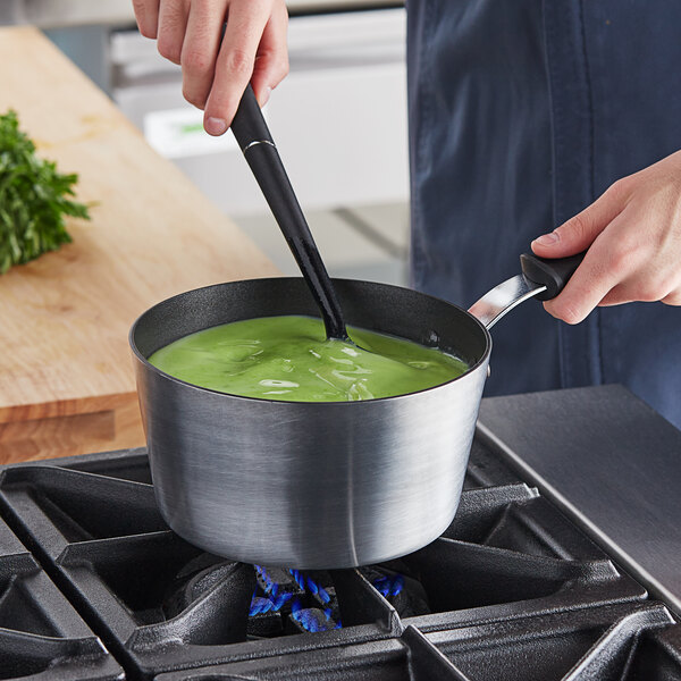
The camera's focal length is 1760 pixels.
The saucepan handle near (526, 286) width? A rough figure will do. Don't use digits.
Three centimetres.

The black handle grip near (286, 207) vs the pot rim, which is nearer the lens?
The pot rim.

In this picture, how far from the camera is the saucepan handle near (526, 286)? A rough figure will do. Don't use digits.
One hundred six centimetres.

Need to know how long the green soup is before moving on. A rough figure will do. Don't use digits.
Eighteen centimetres.

